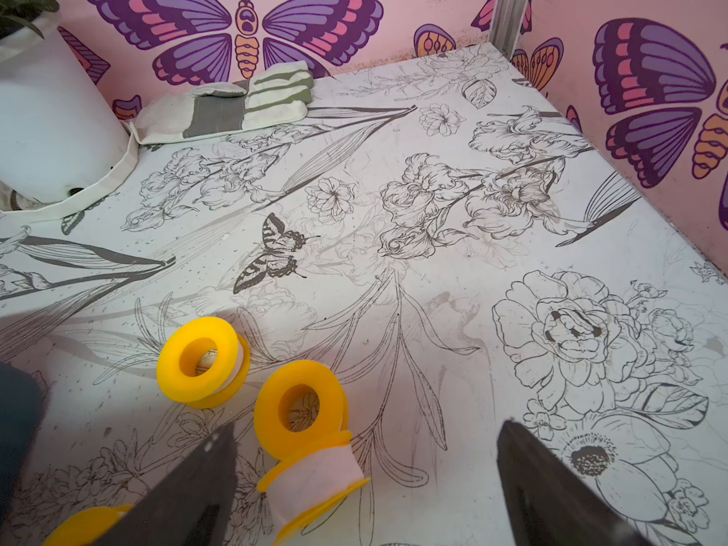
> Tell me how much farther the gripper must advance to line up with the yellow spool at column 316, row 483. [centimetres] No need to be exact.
That'd be 3 centimetres.
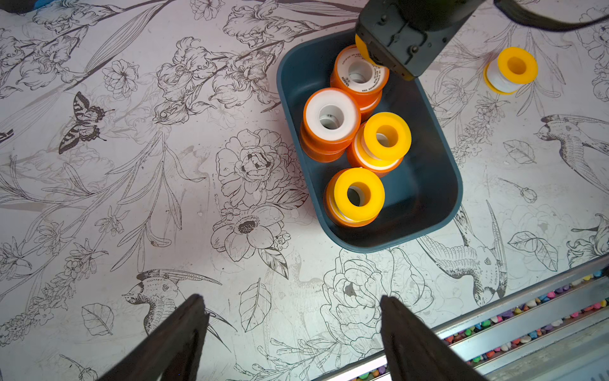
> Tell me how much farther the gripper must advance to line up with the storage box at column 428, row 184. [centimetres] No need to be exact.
That'd be 18 centimetres.
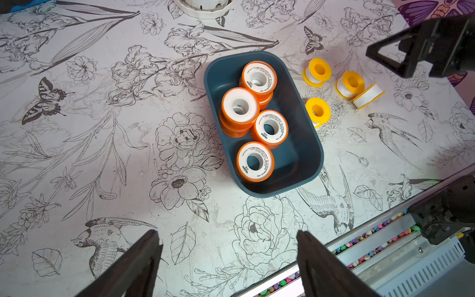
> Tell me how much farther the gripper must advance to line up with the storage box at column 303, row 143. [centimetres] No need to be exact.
That'd be 22 centimetres.
